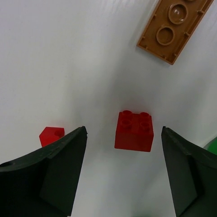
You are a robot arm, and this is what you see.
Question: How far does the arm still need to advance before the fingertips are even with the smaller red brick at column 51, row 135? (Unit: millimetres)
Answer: 8 millimetres

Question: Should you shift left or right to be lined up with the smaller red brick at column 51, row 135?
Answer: left

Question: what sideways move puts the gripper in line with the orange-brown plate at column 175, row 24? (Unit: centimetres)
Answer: 3.8 centimetres to the right

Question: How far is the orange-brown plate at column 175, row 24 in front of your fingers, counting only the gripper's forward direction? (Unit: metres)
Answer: 0.044 metres

